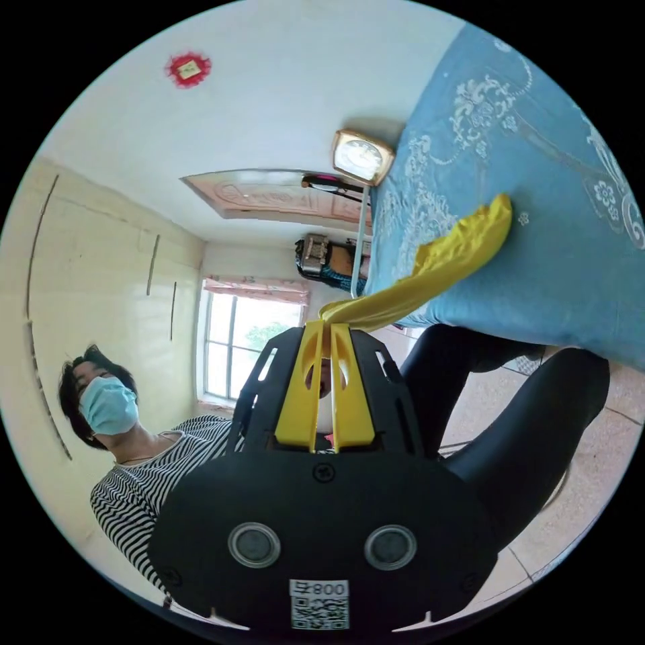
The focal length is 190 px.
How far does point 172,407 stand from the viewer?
3380 millimetres

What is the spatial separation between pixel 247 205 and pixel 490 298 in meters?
3.241

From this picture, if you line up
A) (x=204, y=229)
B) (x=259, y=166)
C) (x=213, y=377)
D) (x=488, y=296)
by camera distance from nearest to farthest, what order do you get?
(x=488, y=296)
(x=259, y=166)
(x=204, y=229)
(x=213, y=377)

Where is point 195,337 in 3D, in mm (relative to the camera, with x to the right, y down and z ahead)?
(-3361, 242, 4175)

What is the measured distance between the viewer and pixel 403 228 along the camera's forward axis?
0.893m

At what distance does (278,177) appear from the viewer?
5.402 ft

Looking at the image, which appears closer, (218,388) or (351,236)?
(351,236)

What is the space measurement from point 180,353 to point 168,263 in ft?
6.834

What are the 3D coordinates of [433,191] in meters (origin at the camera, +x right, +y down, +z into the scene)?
(0.453, -0.573, 0.591)

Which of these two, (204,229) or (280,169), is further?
(204,229)

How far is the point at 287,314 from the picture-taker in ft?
14.504

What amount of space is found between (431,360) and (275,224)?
322.7 cm

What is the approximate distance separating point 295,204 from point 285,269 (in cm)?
183.2

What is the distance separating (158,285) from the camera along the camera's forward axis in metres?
2.734

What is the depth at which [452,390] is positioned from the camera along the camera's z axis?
1.392ft

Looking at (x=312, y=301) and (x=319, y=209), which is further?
(x=312, y=301)

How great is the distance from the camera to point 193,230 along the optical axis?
3.162m

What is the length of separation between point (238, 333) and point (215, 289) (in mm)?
1226

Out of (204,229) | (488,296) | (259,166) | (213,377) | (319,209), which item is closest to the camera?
(488,296)

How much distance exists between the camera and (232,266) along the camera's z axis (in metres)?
4.000

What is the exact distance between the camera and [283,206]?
2445 millimetres

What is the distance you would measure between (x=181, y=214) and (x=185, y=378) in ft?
12.427

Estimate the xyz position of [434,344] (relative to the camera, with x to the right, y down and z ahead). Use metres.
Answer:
(0.305, 0.045, 0.476)
